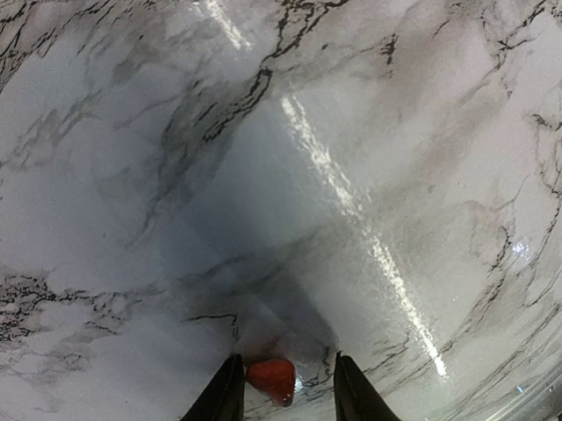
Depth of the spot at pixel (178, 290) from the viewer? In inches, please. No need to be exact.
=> 3 inches
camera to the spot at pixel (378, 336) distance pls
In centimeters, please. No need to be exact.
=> 10 centimeters
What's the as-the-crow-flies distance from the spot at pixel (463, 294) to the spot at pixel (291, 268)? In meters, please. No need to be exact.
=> 0.07 meters
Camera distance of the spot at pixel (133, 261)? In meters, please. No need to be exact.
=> 0.07 meters
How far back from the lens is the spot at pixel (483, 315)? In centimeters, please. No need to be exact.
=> 10 centimeters
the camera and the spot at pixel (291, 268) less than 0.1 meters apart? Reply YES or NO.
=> YES
